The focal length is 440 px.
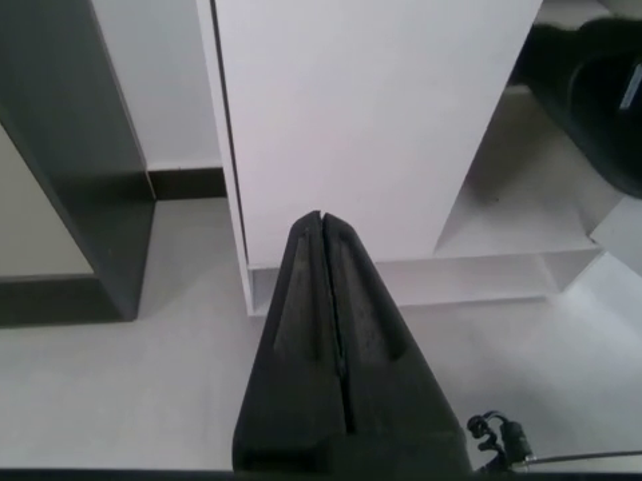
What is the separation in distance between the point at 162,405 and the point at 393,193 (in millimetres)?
323

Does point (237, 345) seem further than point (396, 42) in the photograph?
Yes

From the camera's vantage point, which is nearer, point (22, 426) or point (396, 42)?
point (396, 42)

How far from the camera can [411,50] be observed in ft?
0.879

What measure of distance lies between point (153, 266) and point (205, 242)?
0.076 m

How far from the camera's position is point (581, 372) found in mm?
508

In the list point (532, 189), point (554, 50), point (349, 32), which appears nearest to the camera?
point (349, 32)

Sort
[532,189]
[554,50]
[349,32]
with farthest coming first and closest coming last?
[532,189], [554,50], [349,32]

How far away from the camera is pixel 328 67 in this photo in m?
0.269

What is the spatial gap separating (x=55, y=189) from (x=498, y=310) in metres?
0.493

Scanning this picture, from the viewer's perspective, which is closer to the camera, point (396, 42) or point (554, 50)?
point (396, 42)

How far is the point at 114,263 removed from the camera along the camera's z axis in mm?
446

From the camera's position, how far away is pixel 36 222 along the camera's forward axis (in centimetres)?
34.6

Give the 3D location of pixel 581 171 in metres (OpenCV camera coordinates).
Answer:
(0.280, -0.074, 0.493)

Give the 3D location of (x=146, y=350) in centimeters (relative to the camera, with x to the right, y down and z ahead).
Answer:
(-20.0, 12.7, 48.4)

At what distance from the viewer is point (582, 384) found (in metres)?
0.500

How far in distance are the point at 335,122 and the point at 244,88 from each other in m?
0.066

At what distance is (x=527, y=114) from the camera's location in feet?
1.885

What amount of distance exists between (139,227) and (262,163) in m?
0.289

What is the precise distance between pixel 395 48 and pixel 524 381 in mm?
400

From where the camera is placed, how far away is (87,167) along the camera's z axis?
39.0 cm

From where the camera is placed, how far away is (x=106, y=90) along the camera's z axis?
446 mm

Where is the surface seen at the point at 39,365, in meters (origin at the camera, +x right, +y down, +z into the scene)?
(-0.317, 0.141, 0.463)
